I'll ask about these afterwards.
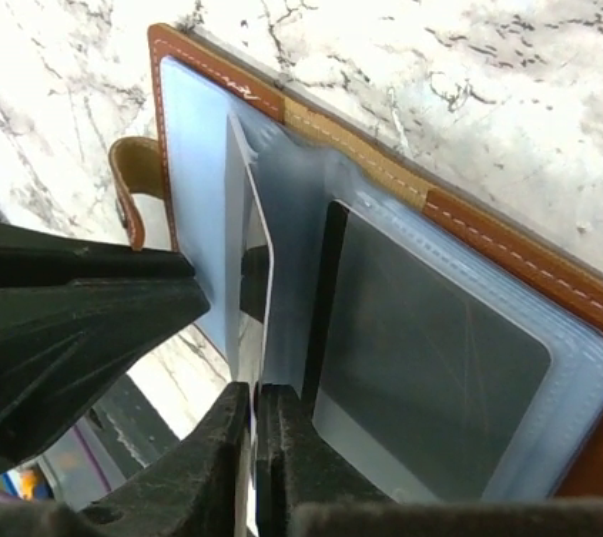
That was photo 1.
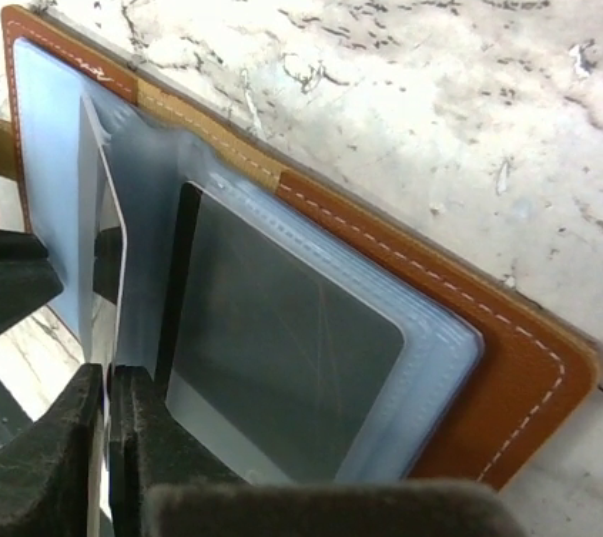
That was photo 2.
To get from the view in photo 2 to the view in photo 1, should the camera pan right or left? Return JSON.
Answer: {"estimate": "left"}
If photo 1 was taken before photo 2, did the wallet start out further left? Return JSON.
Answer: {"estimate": "no"}
